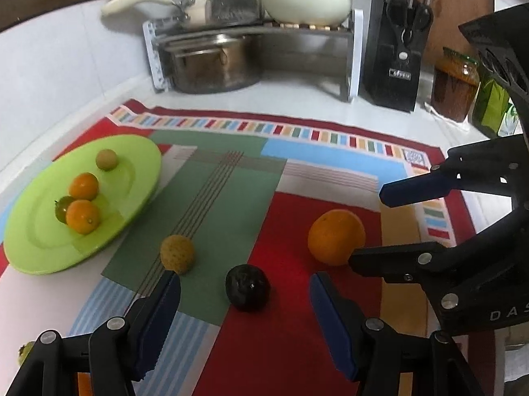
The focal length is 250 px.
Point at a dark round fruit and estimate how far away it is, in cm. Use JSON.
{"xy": [246, 283], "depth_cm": 14.2}
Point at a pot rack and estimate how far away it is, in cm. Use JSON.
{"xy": [160, 32], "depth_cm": 39.2}
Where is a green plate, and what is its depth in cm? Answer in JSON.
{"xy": [39, 244], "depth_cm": 19.1}
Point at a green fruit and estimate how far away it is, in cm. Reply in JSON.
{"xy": [61, 206], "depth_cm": 20.0}
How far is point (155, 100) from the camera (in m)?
0.442
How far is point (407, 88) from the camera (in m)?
0.327
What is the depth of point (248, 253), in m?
0.185
